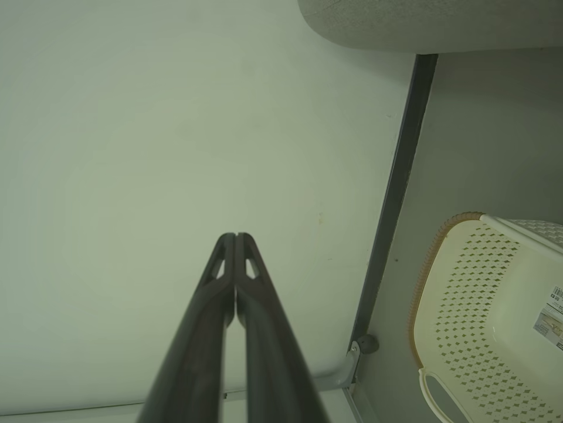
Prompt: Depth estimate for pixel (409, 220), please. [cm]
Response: 73.2 centimeters

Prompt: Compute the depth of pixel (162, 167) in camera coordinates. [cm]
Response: 57.3 centimeters

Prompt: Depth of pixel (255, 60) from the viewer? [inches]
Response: 21.2 inches

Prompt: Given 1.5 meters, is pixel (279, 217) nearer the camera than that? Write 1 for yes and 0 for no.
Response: 1

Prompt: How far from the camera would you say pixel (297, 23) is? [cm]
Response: 53.1 centimeters

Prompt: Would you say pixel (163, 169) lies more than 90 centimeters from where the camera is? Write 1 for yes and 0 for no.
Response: 0

